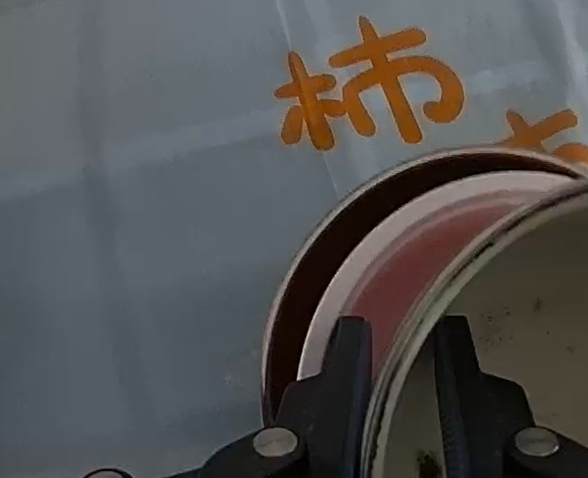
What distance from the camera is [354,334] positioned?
0.356 feet

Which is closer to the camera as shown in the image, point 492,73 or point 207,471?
point 207,471

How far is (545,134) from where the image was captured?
21.9 centimetres

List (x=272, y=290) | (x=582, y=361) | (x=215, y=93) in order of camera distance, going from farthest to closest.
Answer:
(x=215, y=93) → (x=272, y=290) → (x=582, y=361)

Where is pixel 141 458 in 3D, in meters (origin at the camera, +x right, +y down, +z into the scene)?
(-0.054, 0.075, 0.178)

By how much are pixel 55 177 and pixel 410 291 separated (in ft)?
0.50

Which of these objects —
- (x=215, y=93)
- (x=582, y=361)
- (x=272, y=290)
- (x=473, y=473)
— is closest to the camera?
(x=473, y=473)

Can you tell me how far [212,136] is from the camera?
21.7cm

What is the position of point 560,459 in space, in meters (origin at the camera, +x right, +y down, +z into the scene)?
(0.037, 0.033, 0.070)

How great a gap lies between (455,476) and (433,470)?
0.136 ft

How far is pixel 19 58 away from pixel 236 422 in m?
0.18

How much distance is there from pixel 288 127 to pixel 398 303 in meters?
0.11

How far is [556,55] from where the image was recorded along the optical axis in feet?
0.77

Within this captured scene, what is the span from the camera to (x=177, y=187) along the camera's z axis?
0.21 metres

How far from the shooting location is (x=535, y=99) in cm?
22.5

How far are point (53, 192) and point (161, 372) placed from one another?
83 mm

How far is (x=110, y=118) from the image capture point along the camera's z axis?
21.9 centimetres

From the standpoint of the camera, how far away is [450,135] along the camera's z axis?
0.22m

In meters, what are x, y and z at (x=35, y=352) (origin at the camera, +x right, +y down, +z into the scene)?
(-0.097, 0.043, 0.188)

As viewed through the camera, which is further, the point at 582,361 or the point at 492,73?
the point at 492,73

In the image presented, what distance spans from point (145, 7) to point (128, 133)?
0.07 meters

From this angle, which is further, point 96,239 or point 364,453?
point 96,239

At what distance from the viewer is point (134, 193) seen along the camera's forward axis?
209mm
